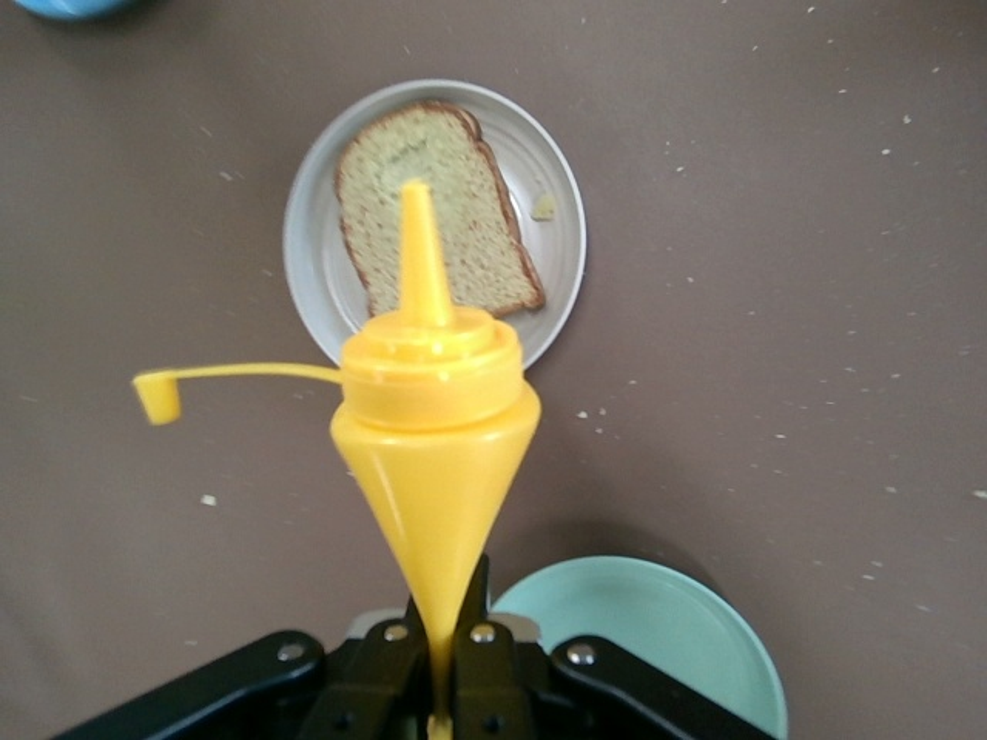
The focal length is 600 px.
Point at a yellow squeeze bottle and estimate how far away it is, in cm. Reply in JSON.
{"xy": [437, 417], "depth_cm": 11.2}
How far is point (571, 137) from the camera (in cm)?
37.2
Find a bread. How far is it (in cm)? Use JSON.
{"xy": [429, 142], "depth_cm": 36.8}
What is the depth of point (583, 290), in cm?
37.9
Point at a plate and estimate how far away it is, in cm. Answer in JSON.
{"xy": [633, 602], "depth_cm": 38.1}
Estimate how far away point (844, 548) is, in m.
0.357
